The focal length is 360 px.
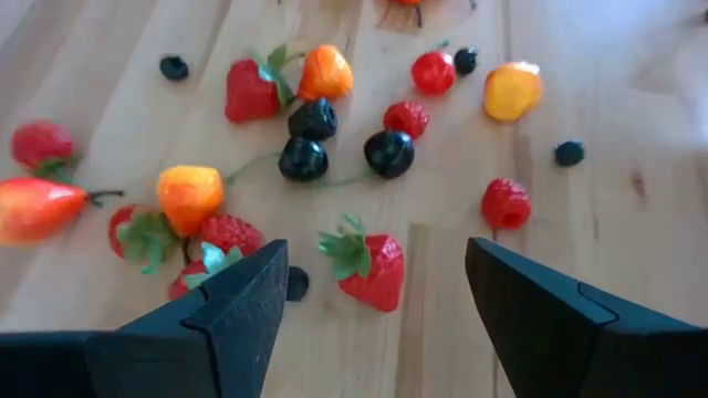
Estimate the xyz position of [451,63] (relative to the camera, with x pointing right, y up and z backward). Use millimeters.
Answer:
(57, 78, -206)

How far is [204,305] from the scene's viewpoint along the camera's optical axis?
66 mm

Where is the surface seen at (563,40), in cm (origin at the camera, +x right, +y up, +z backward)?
(14.2, 10.7, -23.9)

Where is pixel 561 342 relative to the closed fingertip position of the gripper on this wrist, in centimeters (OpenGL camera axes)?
(2.9, -0.8, 4.2)

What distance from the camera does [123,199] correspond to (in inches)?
7.18

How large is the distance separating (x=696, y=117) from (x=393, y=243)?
0.707 feet

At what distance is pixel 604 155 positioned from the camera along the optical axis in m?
0.206

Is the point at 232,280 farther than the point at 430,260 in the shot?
No

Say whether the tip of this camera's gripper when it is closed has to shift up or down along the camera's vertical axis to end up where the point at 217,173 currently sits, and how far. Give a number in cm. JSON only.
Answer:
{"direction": "up", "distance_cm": 3.1}

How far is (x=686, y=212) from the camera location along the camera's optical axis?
0.639 feet

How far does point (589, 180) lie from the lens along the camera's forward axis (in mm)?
199

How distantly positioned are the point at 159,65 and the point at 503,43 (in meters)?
0.215

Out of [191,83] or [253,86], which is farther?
[191,83]

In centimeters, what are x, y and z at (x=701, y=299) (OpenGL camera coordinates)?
(17.4, -5.0, -17.7)

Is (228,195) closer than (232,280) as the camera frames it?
No

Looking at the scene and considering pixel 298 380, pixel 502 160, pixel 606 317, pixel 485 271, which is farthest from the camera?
pixel 502 160

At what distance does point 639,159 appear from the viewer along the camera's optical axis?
206 millimetres

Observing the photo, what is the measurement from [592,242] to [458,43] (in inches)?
5.68

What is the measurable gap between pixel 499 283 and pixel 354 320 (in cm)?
9.2

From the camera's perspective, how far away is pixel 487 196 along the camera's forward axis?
0.183m

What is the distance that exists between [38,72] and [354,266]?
0.221 m

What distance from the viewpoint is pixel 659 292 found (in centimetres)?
17.7

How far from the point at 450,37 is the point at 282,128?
0.419ft

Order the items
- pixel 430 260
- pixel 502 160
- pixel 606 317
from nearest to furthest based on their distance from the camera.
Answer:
1. pixel 606 317
2. pixel 430 260
3. pixel 502 160

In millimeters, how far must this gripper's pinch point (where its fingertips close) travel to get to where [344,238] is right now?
49

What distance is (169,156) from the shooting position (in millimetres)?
193

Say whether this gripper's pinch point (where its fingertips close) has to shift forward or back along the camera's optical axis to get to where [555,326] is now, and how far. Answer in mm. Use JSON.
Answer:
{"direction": "back", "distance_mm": 41}
